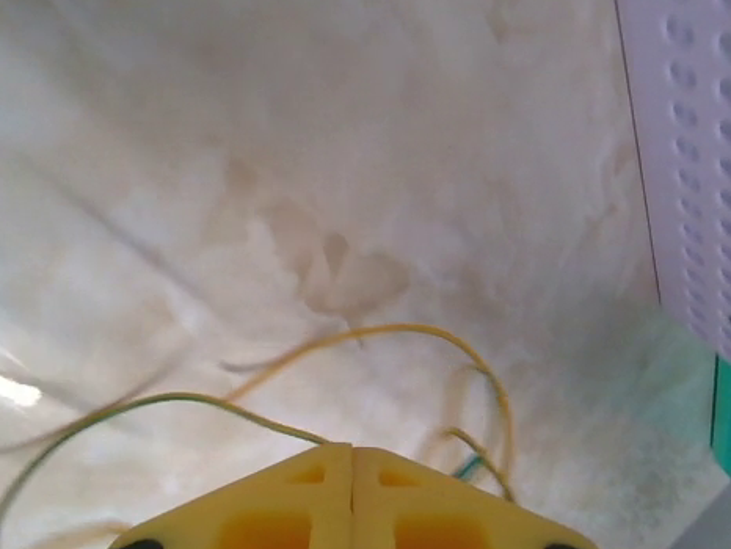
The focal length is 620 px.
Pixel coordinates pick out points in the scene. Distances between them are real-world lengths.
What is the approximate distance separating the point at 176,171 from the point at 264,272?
37mm

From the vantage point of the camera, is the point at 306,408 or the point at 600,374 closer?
the point at 306,408

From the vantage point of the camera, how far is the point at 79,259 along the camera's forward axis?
0.12 metres

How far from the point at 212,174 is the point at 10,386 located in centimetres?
6.2

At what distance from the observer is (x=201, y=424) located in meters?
0.17

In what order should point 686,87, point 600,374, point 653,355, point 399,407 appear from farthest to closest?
1. point 653,355
2. point 600,374
3. point 399,407
4. point 686,87

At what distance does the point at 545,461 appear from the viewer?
0.32 m

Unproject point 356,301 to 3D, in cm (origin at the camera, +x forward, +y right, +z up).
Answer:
(17.7, -0.3, -0.8)

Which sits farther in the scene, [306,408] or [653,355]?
[653,355]

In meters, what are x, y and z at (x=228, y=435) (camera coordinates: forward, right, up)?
(0.175, -0.039, -0.045)

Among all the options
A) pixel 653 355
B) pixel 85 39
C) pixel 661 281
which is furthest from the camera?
pixel 653 355

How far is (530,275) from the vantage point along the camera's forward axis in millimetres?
221

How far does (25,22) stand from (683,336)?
0.34 m

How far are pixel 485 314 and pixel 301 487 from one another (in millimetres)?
149

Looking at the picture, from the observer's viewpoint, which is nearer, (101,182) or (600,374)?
(101,182)

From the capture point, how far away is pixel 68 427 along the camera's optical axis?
143mm

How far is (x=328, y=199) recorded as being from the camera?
0.499 ft

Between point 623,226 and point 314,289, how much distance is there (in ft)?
0.46

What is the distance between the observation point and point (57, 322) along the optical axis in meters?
0.13

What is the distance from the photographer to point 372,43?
0.14 metres

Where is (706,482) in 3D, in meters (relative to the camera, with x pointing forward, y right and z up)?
(0.557, 0.301, -0.183)

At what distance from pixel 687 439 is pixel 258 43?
1.454 feet

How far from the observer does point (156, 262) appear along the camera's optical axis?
0.13 m
